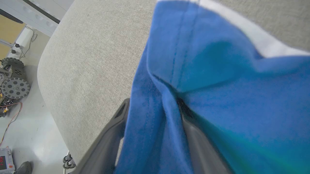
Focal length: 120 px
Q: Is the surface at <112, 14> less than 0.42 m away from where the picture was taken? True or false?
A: true
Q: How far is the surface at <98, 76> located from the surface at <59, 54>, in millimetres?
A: 147 mm
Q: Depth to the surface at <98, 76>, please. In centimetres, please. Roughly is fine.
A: Depth: 17 cm.
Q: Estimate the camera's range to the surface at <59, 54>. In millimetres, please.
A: The camera is 240 mm from the surface at <59, 54>.
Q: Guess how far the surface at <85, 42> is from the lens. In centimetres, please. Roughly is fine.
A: The depth is 21 cm.
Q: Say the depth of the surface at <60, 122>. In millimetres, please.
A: Somewhere near 186 mm.
